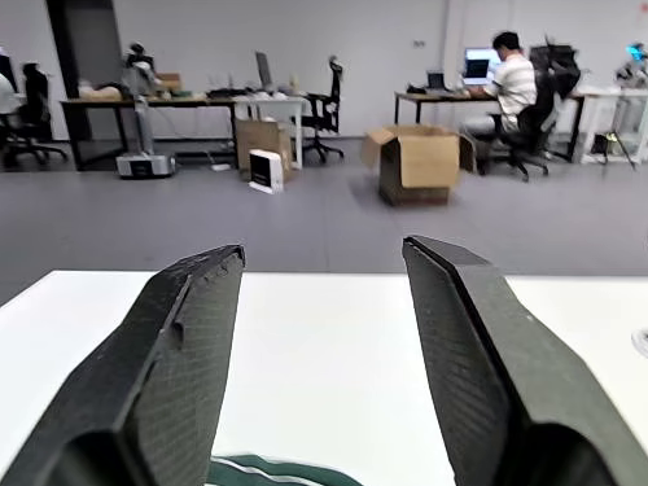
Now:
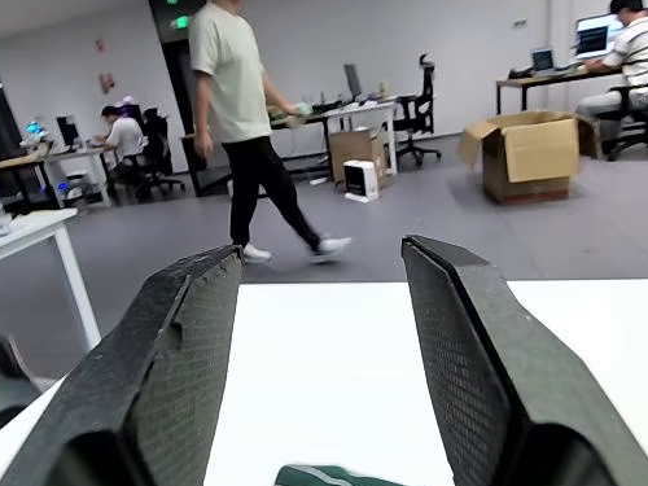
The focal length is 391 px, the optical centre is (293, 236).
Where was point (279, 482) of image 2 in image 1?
hidden
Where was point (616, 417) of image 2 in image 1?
on the gripper
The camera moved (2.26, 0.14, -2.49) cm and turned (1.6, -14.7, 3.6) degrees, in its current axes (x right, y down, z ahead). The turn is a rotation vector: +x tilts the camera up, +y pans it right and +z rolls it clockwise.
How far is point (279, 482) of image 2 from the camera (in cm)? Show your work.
In image 1: hidden, so can't triangulate
Depth by eye ≈ 26.0 cm
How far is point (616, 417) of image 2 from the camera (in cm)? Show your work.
In image 1: it moves with the camera, so can't triangulate
Depth by eye ≈ 5.0 cm
